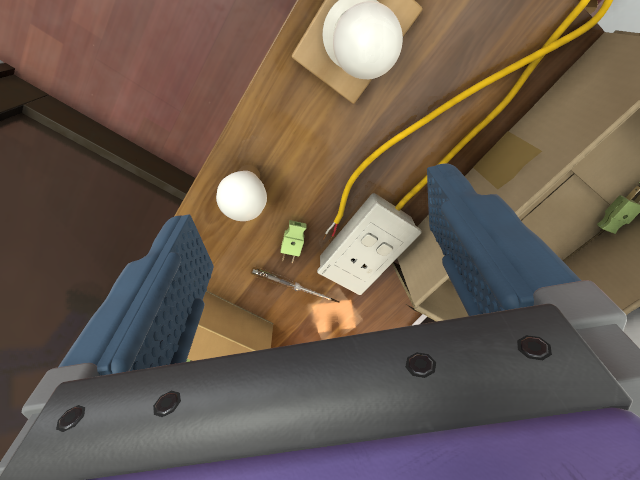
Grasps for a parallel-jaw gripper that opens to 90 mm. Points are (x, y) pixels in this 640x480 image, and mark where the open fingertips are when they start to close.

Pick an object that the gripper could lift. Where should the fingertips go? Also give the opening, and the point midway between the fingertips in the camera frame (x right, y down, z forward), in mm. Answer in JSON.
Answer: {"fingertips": [[209, 178], [276, 201]], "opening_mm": 70, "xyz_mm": [-77, -51, 376]}

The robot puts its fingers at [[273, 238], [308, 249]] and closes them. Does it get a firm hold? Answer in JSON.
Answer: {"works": true}

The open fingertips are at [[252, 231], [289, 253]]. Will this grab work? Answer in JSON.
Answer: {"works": false, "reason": "slips"}

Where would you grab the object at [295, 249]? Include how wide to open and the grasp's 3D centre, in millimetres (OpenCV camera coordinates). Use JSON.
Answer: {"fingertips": [[275, 232], [312, 238]], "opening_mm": 48, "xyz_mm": [-33, -6, 465]}

